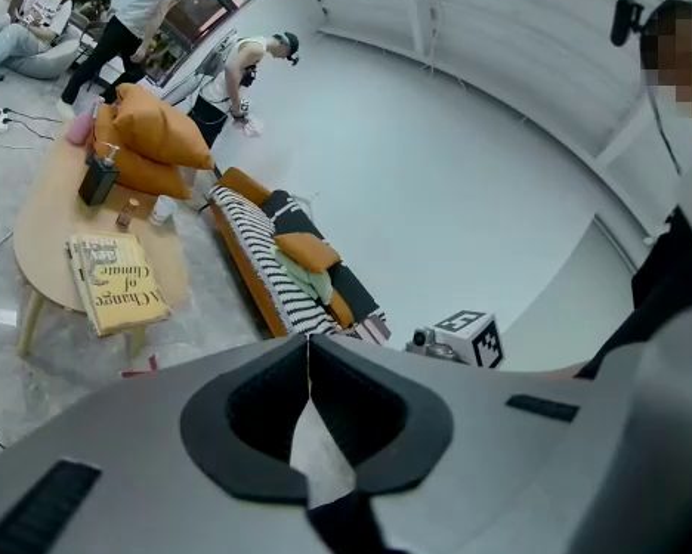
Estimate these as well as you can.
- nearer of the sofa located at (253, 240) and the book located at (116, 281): the book
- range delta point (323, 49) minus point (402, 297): 0.50m
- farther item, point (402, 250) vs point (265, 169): point (265, 169)
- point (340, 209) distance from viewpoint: 1.98m
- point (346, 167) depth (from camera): 2.00m
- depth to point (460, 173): 1.68m
